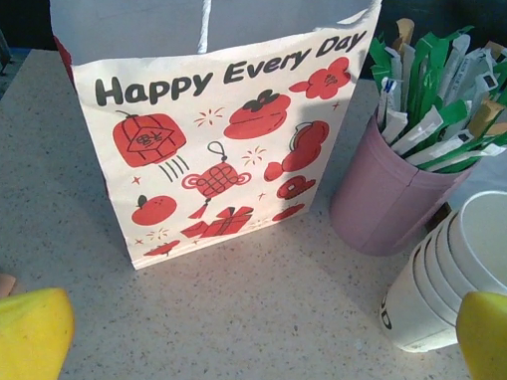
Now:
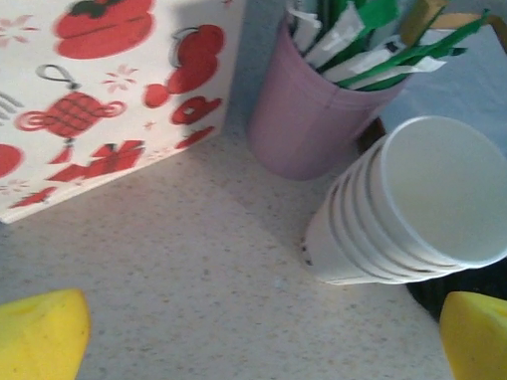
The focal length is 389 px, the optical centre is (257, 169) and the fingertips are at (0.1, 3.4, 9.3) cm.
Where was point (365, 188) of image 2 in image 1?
[447, 243]
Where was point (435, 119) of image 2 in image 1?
[504, 195]
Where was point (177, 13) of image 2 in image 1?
[302, 111]
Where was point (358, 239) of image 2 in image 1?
[441, 288]
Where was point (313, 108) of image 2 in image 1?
[396, 187]
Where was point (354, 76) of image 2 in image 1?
[432, 159]
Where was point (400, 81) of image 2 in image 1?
[470, 165]
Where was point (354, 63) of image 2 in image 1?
[433, 149]
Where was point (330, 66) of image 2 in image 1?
[412, 152]
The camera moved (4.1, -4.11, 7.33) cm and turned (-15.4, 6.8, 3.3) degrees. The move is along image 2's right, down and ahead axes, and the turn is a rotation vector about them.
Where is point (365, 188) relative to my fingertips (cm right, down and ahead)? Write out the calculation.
Match in image 1: (447, 243)
Lens distortion: small
Without the rotation = (447, 243) rotated by (15.4, -6.8, -3.3) degrees = (392, 127)
Shift in y = 127 − 188 = -61 px
Pixels from centre = 127 − 169 = -42 px
Depth = (focal length × move down − pixels from centre × move ahead) ÷ shift = (389 × (-4.11) − (-42) × 7.33) ÷ (-61) = (-1598.79 − (-307.86)) ÷ (-61) = -1290.93 ÷ (-61) = 21.2 cm
Right of the camera = (x − centre x) × depth ÷ focal length = (365 − 257) × 21.2 ÷ 389 = 5.9 cm
Down from the camera = (y − centre y) × depth ÷ focal length = (188 − 169) × 21.2 ÷ 389 = 1.0 cm
From the fingertips = (right, down, depth) − fingertips = (5.9, 1.0, 21.2) − (0.1, 3.4, 9.3) = (5.8, -2.4, 11.9) cm
Between the fingers? no
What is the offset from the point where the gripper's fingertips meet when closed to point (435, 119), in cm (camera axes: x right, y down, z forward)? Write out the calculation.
Match in image 1: (504, 195)
Lens distortion: small
Without the rotation = (504, 195) rotated by (15.4, -6.8, -3.3) degrees = (446, 78)
Shift in y = 78 − 119 = -41 px
Pixels from centre = 78 − 169 = -91 px
Depth = (focal length × move down − pixels from centre × move ahead) ÷ shift = (389 × (-4.11) − (-91) × 7.33) ÷ (-41) = (-1598.79 − (-667.03)) ÷ (-41) = -931.76 ÷ (-41) = 22.7 cm
Right of the camera = (x − centre x) × depth ÷ focal length = (435 − 257) × 22.7 ÷ 389 = 10.4 cm
Down from the camera = (y − centre y) × depth ÷ focal length = (119 − 169) × 22.7 ÷ 389 = -2.9 cm
From the fingertips = (right, down, depth) − fingertips = (10.4, -2.9, 22.7) − (0.1, 3.4, 9.3) = (10.3, -6.3, 13.4) cm
Between the fingers? no
